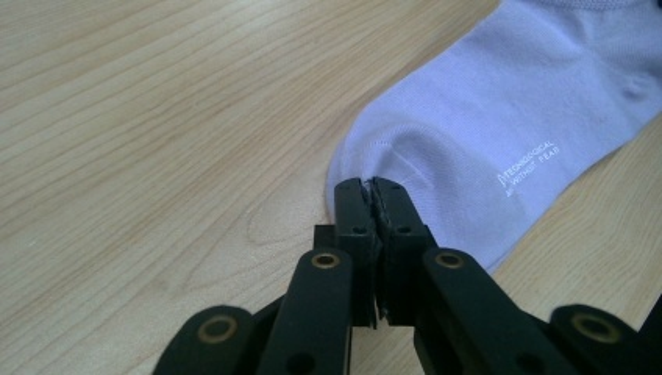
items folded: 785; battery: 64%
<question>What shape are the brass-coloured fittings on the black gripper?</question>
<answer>They are round, like small rings.</answer>
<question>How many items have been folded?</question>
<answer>785 items</answer>
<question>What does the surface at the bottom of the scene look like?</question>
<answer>It is a light tan surface with a wood grain pattern.</answer>
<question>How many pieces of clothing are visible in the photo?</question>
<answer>Just one</answer>
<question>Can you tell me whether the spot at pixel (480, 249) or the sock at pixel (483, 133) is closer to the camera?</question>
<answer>the spot at pixel (480, 249)</answer>
